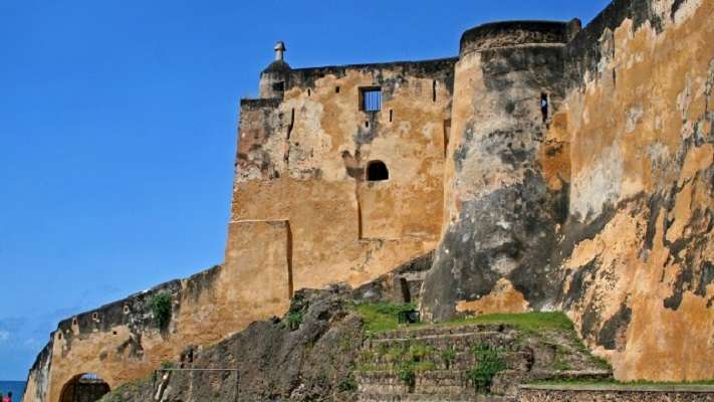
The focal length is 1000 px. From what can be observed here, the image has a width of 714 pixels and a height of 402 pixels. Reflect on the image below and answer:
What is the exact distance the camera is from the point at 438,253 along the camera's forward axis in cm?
2011

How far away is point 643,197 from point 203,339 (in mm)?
12927

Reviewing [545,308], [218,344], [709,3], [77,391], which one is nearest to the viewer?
[709,3]

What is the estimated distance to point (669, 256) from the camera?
1381 cm

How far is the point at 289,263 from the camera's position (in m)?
24.8

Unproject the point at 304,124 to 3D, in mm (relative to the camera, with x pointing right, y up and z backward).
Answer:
(-1344, 1977, -25641)

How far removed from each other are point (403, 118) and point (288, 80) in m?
3.32

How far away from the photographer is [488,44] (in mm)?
20062

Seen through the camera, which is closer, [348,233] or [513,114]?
[513,114]

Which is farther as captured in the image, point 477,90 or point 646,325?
point 477,90

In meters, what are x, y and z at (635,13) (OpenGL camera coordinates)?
(4.62, 3.11, -16.55)

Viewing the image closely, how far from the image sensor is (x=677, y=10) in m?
15.0

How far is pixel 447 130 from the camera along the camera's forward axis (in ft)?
80.6

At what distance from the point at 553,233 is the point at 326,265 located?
7.59 m

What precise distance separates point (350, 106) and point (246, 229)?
411 cm

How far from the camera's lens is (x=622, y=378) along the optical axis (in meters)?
14.2

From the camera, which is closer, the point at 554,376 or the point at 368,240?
the point at 554,376

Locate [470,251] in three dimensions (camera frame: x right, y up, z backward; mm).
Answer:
(2150, -961, -18875)

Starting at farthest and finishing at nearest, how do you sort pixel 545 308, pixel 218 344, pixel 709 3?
1. pixel 218 344
2. pixel 545 308
3. pixel 709 3

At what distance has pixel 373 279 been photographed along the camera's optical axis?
23719 mm

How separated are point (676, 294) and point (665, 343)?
661 millimetres

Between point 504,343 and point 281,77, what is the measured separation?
520 inches

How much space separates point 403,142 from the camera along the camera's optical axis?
24.9 meters
